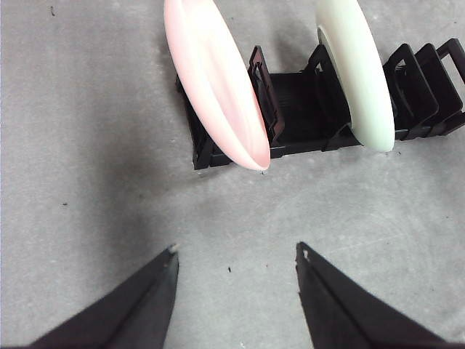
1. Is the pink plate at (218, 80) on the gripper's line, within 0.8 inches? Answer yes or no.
No.
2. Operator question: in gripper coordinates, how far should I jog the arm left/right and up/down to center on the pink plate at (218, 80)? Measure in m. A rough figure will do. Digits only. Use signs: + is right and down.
[-0.02, -0.04]
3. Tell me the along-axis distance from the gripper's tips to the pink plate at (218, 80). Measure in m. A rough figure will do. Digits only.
0.24
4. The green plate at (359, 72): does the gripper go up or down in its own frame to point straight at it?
up
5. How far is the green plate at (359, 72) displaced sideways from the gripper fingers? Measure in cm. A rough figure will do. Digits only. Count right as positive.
11
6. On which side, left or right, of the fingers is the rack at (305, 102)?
right
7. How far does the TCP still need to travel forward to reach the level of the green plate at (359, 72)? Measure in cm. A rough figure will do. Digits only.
21
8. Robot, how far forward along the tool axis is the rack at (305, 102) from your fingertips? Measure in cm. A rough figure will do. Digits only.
35
